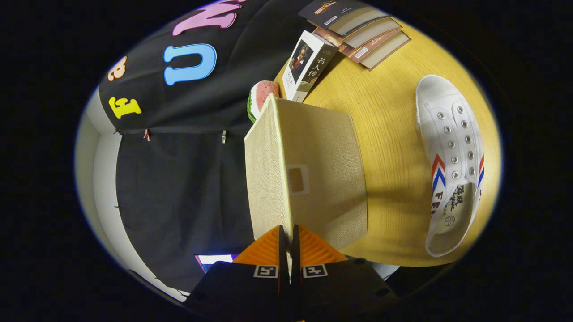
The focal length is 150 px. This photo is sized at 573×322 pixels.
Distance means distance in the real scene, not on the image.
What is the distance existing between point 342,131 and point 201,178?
1.022 metres

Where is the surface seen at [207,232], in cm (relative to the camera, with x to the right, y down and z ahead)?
(-61.3, 55.1, 85.0)

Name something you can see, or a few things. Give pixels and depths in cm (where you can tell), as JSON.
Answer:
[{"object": "watermelon slice", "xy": [259, 96], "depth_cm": 49.4}, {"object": "white canvas shoe", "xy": [452, 165]}, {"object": "wooden table", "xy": [385, 134], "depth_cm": 20.4}, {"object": "book", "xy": [309, 65], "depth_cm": 26.3}, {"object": "beige fabric storage box", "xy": [322, 179], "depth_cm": 18.8}]

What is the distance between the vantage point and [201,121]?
0.905m

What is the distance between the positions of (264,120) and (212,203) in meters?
0.960

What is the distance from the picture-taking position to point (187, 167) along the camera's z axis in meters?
0.895

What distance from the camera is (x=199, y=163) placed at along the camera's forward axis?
937 millimetres

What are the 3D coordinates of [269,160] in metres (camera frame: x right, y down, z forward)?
(-0.028, -0.010, 0.190)

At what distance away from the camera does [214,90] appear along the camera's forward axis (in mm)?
670

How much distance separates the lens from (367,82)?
20.9 cm

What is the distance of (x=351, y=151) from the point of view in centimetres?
23.3

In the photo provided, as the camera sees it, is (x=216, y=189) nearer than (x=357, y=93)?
No

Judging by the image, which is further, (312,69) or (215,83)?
(215,83)

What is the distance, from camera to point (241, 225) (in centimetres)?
95.3

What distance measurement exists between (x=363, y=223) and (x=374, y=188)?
0.076m

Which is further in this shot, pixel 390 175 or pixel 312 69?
pixel 312 69

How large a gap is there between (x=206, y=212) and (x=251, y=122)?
2.745 ft

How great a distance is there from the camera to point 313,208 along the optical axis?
0.172 metres
